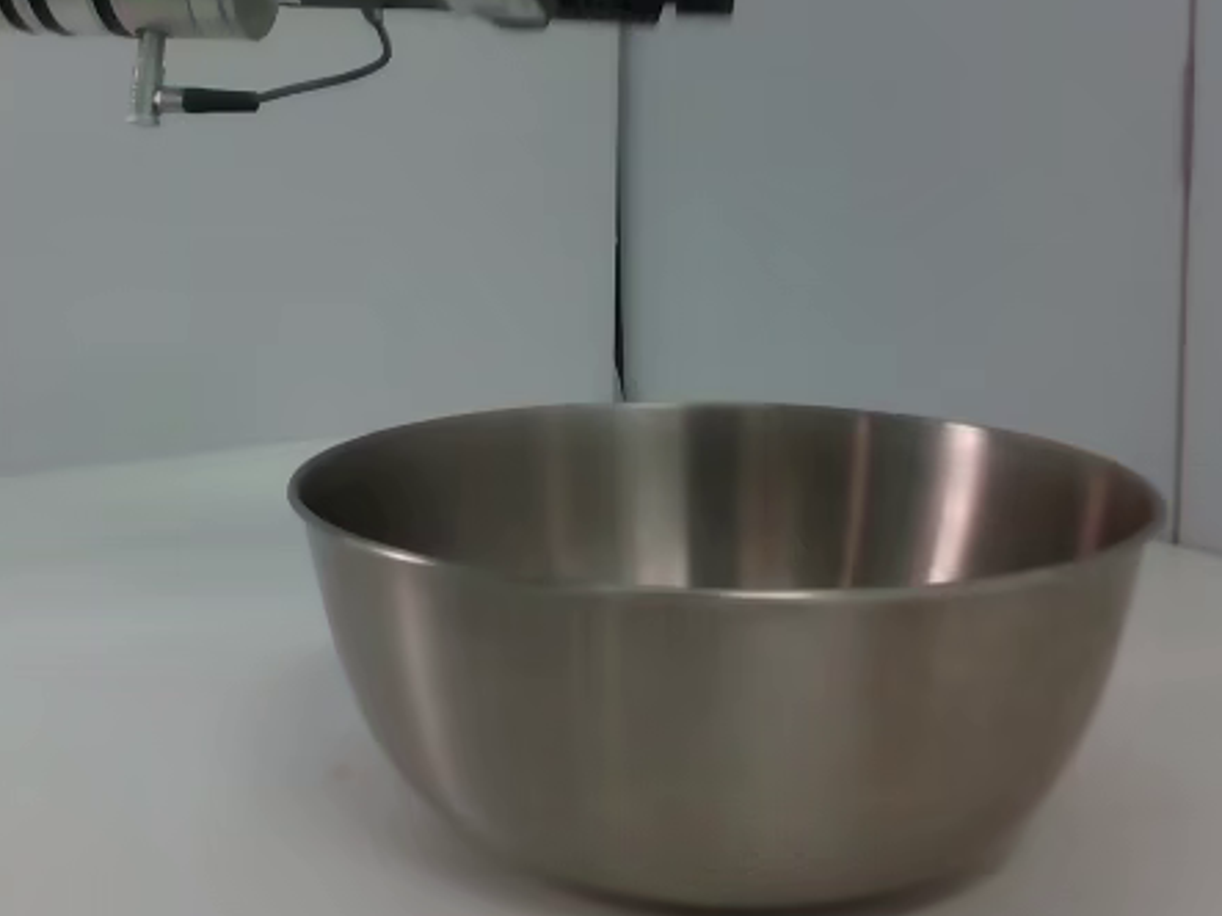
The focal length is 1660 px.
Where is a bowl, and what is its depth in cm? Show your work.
Location: (726, 646)
Endpoints: (343, 658), (1113, 658)
Size in the image = 1113 - 343 = 770 px
Real size ≈ 18.0 cm
Distance from the camera = focal length × real size / size in the image = 1660 × 18.0 / 770 = 38.8 cm
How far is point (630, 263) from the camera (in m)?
1.040
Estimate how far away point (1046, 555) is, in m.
0.459
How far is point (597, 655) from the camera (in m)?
0.363
